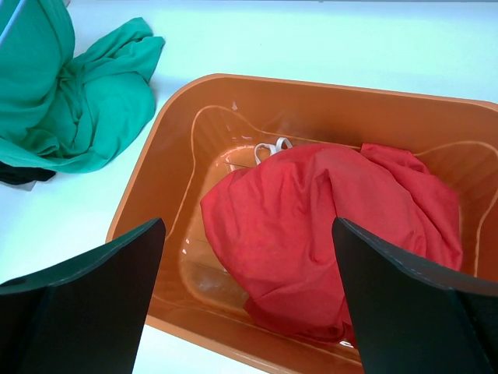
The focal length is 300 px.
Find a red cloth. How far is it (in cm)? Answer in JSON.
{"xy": [268, 216], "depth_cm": 32.4}
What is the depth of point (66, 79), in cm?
54.4
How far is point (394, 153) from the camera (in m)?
0.36
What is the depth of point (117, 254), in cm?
9.9
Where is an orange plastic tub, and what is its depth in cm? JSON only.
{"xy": [208, 128], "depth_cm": 41.6}
